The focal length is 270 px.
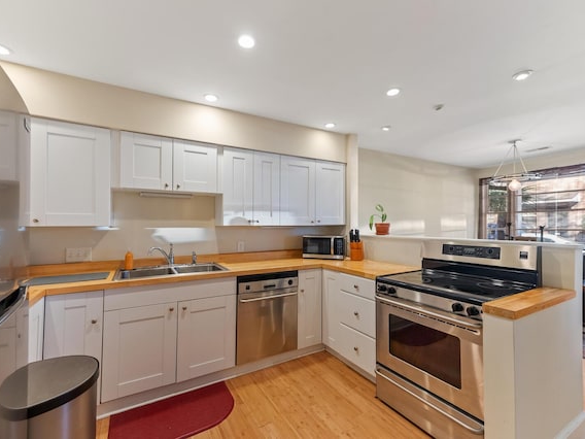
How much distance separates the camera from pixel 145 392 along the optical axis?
2008mm

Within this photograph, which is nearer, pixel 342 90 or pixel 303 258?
pixel 342 90

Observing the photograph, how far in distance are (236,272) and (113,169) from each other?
1.32 metres

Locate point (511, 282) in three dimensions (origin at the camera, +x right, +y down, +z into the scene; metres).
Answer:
(1.47, 0.43, 1.84)

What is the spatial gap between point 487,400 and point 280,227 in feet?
7.91

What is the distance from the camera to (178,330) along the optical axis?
2087 mm

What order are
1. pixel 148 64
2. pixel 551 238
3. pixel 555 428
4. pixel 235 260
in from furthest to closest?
pixel 551 238, pixel 235 260, pixel 148 64, pixel 555 428

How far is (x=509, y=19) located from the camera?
5.02ft

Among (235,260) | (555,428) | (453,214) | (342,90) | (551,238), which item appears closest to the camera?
(555,428)

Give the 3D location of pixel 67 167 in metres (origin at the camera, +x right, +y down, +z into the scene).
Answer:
(-1.72, -0.40, 2.04)

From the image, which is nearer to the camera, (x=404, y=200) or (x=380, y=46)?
(x=380, y=46)

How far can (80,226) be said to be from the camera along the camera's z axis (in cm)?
213

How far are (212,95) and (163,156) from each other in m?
0.70

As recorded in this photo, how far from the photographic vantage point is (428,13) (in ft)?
4.90

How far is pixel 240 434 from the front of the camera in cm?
172

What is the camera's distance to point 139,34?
1.65 metres

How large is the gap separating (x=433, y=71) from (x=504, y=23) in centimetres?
53

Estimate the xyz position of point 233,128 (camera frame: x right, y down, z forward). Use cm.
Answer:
(-60, -92, 274)

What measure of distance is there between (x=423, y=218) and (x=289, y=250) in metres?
2.99

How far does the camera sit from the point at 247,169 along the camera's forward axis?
282 cm

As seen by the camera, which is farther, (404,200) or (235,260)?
(404,200)

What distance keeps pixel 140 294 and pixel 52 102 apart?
5.17 ft

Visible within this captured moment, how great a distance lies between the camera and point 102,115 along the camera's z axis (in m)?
2.15
